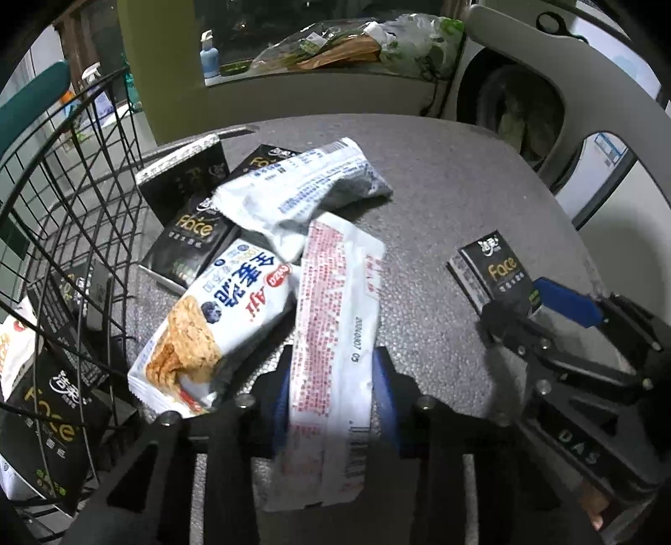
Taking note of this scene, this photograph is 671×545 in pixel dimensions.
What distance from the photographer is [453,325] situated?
0.142 metres

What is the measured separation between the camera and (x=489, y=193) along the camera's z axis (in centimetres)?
20.3

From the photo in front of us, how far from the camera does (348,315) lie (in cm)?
12.0

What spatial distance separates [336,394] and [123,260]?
0.580ft

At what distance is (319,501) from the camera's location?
0.276 ft

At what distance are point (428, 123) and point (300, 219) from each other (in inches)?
9.91

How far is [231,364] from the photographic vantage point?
10.9 centimetres

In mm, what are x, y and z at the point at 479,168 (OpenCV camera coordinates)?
(157, -124, 222)

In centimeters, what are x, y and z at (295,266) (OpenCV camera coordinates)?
(-1.8, -0.9, 12.3)

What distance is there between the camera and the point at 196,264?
124 millimetres

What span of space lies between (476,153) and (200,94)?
66.4cm

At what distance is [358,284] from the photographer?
131 mm

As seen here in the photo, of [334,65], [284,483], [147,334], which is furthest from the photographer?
[334,65]

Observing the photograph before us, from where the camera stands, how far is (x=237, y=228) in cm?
13.8

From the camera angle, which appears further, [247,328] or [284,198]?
[284,198]

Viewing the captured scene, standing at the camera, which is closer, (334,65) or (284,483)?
(284,483)

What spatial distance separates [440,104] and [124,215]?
0.964 m

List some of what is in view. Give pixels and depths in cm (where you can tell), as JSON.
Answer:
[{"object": "blueberry biscuit packet", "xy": [218, 318], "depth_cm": 10.3}, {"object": "black wire basket", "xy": [84, 201]}]
